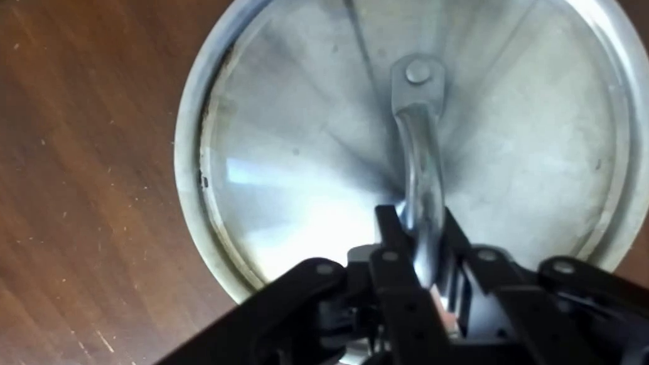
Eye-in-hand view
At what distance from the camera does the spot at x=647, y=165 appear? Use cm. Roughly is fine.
About 18 cm.

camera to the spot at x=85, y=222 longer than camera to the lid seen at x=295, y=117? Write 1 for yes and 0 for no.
1

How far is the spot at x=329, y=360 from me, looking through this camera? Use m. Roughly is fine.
Close to 0.12 m.

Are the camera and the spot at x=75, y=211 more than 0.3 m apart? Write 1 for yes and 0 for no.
0

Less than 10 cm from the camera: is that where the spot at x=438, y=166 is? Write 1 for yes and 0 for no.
0

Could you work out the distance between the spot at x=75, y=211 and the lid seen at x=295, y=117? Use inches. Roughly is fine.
My estimate is 5 in.

